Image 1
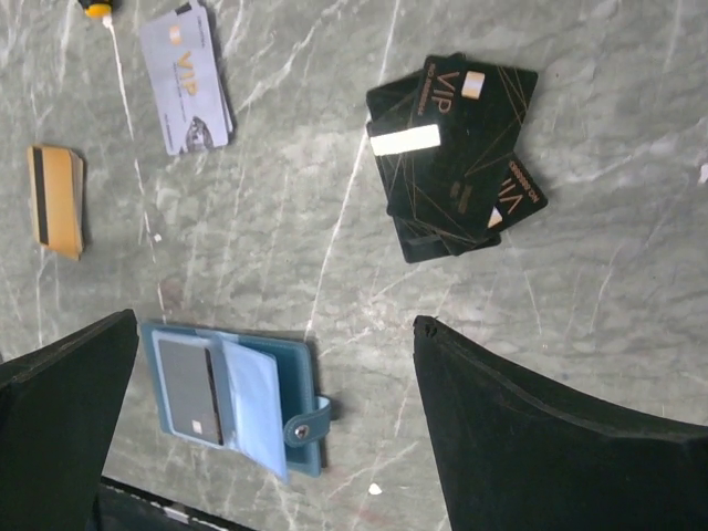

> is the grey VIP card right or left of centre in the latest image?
Left
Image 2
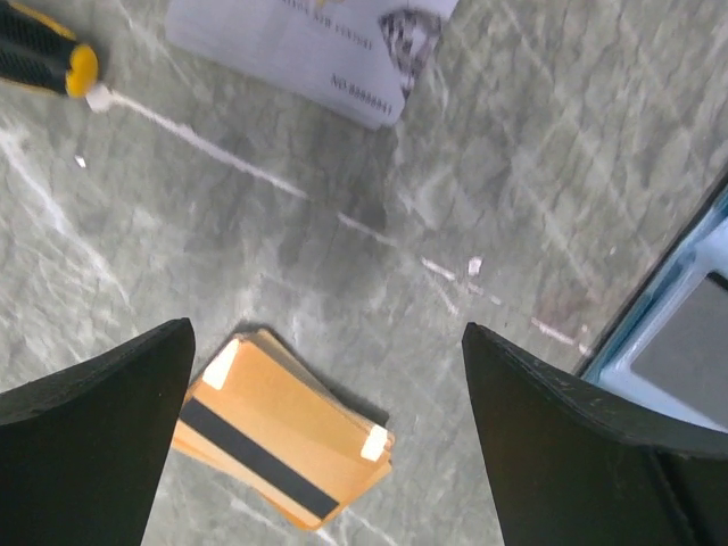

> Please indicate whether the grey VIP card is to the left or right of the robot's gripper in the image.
Right
